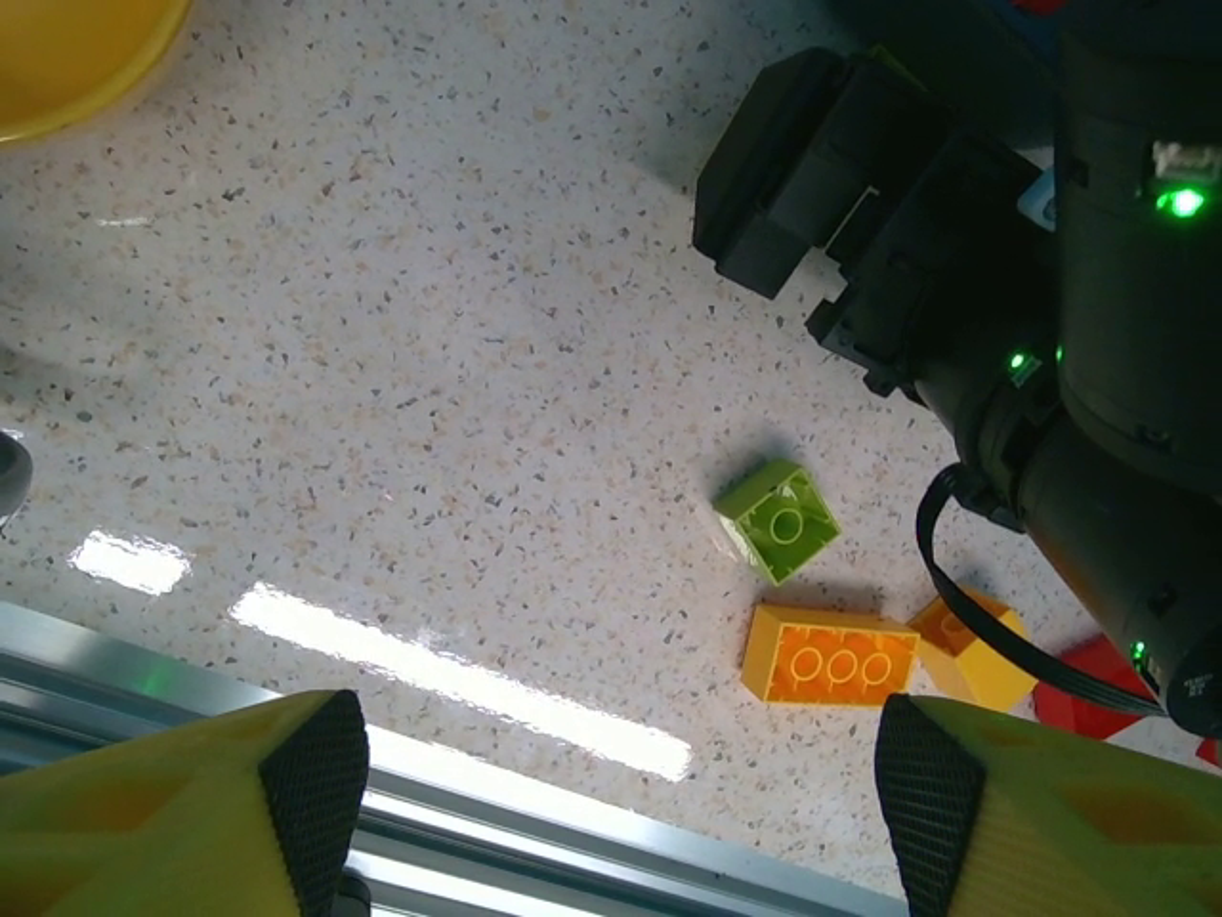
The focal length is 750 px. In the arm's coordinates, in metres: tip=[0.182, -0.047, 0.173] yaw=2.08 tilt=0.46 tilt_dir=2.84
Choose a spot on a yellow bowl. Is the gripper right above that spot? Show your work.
Yellow bowl: at (73, 56)
Going straight down, the gripper lands at: (456, 486)
Error right in the picture ≈ -0.096 m
Error up in the picture ≈ 0.121 m
Picture right, in the arm's axes = (cos(yaw), sin(yaw)) = (cos(2.08), sin(2.08)) = (-0.487, 0.873)
Picture up, in the arm's axes = (-sin(yaw), cos(yaw)) = (-0.873, -0.487)
Move = error right * picture right + error up * picture up = -0.096 * (-0.487, 0.873) + 0.121 * (-0.873, -0.487) = (-0.059, -0.143) m
Target = tip + move = (0.182, -0.047) + (-0.059, -0.143) = (0.123, -0.190) m
Distance to move = sqrt((-0.059)^2 + (-0.143)^2) = 0.155 m
Lined up (within 0.02 m)? 0.155 >= 0.02, so no
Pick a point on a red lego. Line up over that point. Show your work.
Red lego: at (1096, 658)
Going straight down, the gripper lands at: (456, 486)
Error right in the picture ≈ 0.283 m
Error up in the picture ≈ -0.096 m
Picture right, in the arm's axes = (cos(yaw), sin(yaw)) = (cos(2.08), sin(2.08)) = (-0.487, 0.873)
Picture up, in the arm's axes = (-sin(yaw), cos(yaw)) = (-0.873, -0.487)
Move = error right * picture right + error up * picture up = 0.283 * (-0.487, 0.873) + (-0.096) * (-0.873, -0.487) = (-0.054, 0.294) m
Target = tip + move = (0.182, -0.047) + (-0.054, 0.294) = (0.128, 0.247) m
Distance to move = sqrt((-0.054)^2 + 0.294^2) = 0.299 m
Lined up already (within 0.02 m)? 0.299 >= 0.02, so no
